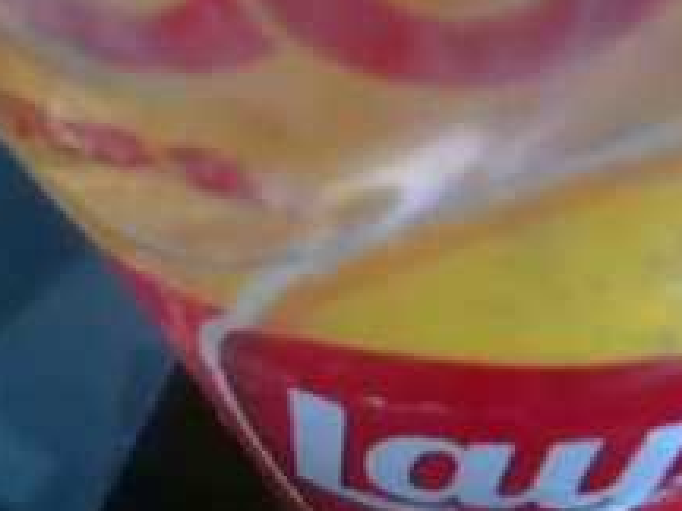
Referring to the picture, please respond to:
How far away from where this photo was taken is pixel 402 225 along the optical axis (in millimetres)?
47

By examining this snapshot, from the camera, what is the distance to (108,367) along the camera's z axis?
0.989 feet

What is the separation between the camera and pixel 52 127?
4.8cm

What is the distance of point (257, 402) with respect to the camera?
0.203ft

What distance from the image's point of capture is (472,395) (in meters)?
0.054

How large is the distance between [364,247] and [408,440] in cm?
1.6

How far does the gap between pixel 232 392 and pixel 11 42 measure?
0.086ft

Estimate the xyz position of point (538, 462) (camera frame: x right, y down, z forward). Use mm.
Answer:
(11, 12, 58)

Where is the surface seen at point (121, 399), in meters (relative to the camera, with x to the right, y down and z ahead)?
(-0.060, 0.039, 0.296)

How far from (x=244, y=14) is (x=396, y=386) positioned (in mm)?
23

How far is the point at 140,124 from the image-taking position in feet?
0.150

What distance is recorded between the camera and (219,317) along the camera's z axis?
0.183ft

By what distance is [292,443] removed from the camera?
2.53 inches

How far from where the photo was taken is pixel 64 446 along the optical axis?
29.1cm

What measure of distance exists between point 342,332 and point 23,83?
0.019 meters

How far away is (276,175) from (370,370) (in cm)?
1.4

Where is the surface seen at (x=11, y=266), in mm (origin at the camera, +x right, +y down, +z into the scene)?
(-97, 3, 318)
